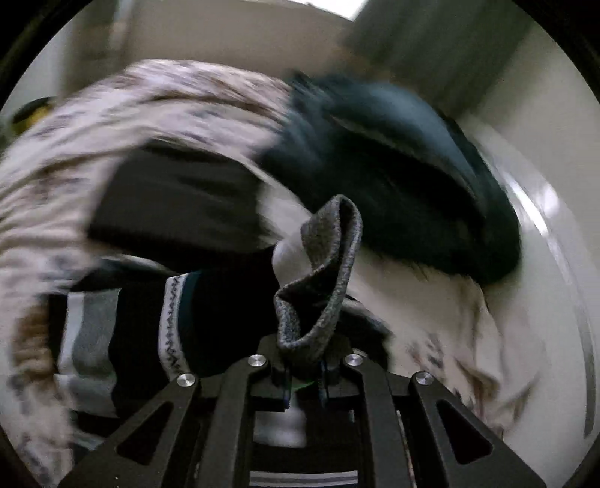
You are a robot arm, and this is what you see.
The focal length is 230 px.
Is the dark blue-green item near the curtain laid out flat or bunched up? It is bunched up in a heap.
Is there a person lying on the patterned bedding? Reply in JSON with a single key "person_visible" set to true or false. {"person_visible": false}
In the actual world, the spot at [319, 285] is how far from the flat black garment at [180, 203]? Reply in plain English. About 0.235 m, straight-line.
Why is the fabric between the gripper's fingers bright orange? The fabric at the gripper's fingers isn't orange; it is grey, with a lighter band and black parts.
